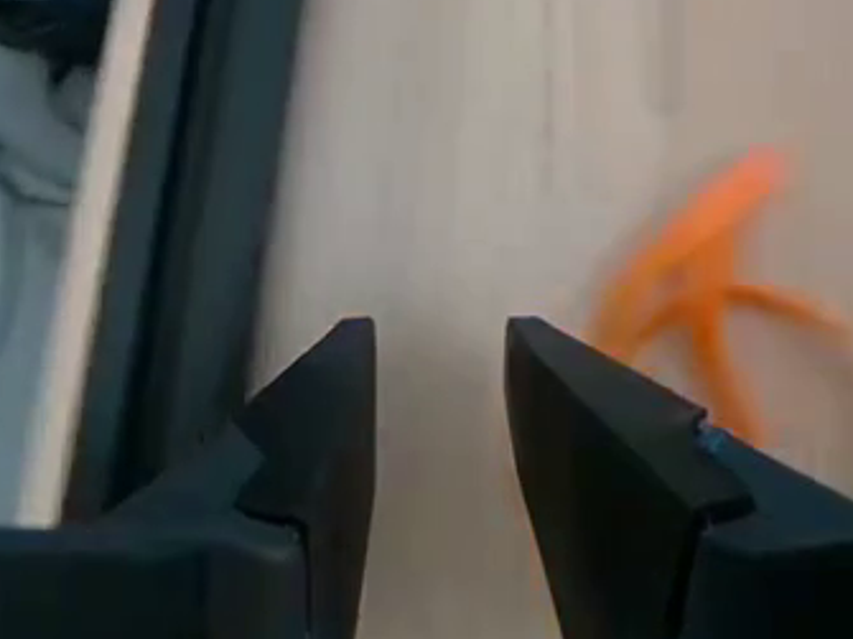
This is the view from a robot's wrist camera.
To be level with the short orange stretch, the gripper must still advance twenty-two millimetres.
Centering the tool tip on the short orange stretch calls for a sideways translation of thirty-nine millimetres to the right.
